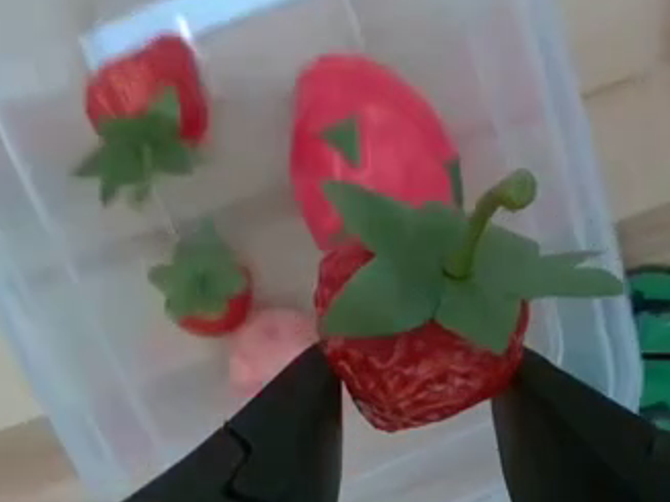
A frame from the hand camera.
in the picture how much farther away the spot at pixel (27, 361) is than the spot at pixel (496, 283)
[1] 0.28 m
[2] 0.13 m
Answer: 2
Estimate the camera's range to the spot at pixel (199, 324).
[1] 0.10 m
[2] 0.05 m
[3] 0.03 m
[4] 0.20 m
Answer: 4
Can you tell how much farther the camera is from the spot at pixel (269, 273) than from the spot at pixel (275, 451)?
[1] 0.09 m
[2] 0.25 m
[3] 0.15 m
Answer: 3
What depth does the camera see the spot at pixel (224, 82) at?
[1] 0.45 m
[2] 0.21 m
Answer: 2
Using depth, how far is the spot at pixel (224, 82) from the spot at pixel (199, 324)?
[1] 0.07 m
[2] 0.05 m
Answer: 1
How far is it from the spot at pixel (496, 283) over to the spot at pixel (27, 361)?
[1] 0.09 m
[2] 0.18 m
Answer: 2
